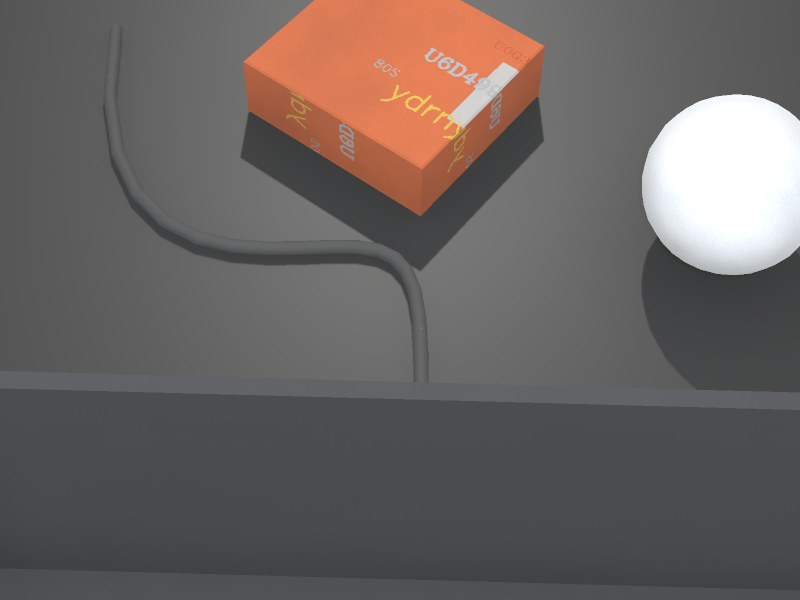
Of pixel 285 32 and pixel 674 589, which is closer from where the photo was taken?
pixel 674 589

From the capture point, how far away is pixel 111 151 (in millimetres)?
594

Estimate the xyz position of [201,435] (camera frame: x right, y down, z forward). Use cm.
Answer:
(-5.6, 3.8, 41.5)

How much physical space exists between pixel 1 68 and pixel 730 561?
36.1cm

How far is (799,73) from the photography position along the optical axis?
628mm

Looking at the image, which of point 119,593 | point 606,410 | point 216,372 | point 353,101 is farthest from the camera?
point 353,101

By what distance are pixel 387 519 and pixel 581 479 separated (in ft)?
0.21

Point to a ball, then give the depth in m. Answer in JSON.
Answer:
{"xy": [726, 184], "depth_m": 0.518}

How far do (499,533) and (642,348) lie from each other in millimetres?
118

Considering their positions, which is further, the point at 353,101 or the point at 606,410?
the point at 353,101

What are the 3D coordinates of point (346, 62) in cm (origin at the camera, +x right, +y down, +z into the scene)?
(-2.1, -9.4, 58.7)

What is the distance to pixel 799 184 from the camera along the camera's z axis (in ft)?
1.71

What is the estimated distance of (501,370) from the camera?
0.54m

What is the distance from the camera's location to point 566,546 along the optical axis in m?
0.47

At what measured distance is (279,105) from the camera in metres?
0.59

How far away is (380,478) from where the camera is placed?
0.43 metres

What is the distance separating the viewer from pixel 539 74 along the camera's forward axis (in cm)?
60.6

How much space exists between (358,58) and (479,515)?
21.6 centimetres
